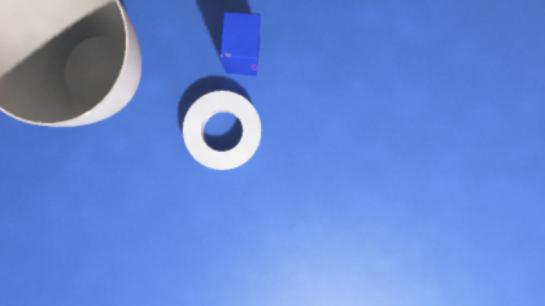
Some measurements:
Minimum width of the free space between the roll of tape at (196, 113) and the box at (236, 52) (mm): 16
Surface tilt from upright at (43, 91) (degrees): 14
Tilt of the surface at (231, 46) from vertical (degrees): 90
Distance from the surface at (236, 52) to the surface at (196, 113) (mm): 64
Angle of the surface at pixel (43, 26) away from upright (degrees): 13
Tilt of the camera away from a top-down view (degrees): 2
